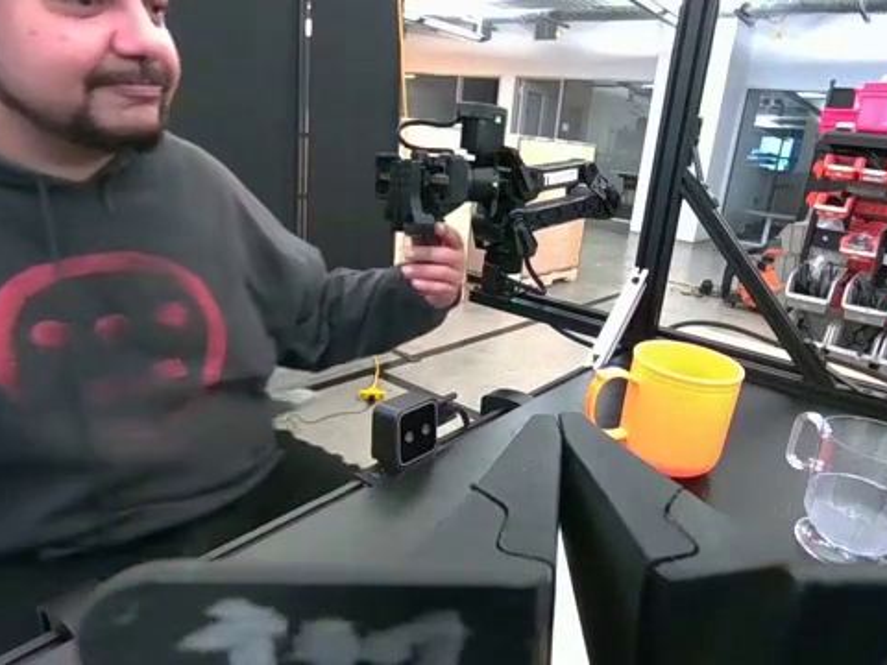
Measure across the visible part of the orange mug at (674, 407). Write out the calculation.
True size ≈ 8.3 cm
Endpoints: (627, 394), (730, 424)
Size in pixels = √((730 − 627)² + (424 − 394)²) = 107 px
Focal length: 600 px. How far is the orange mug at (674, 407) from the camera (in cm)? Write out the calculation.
Depth = focal length × true size / size in pixels = 600 × 8.3 / 107 = 46.5 cm
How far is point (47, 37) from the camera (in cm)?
41.1
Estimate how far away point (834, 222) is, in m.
2.381
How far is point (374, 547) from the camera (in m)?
0.369
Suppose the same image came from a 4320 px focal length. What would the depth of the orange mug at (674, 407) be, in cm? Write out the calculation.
Depth = focal length × true size / size in pixels = 4320 × 8.3 / 107 = 335.1 cm
